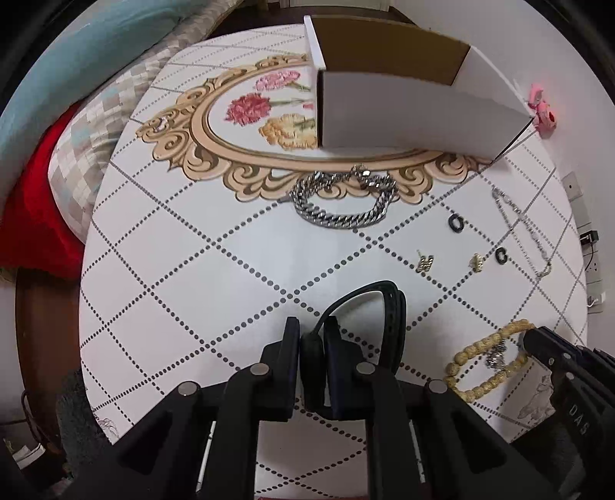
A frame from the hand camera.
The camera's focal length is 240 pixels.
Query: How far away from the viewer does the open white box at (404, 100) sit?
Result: I'd say 11.6 centimetres.
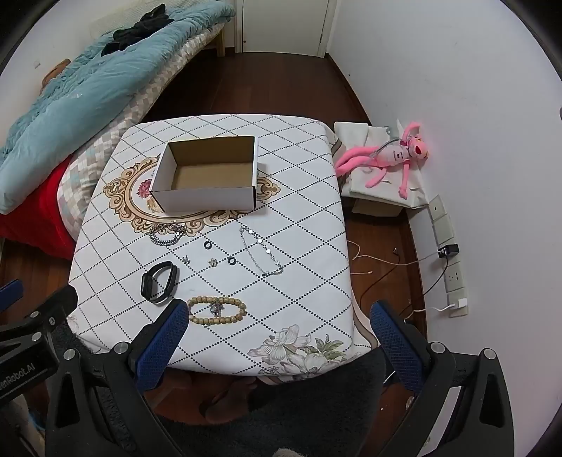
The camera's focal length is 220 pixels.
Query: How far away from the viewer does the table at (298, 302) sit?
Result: I'd say 32.3 centimetres.
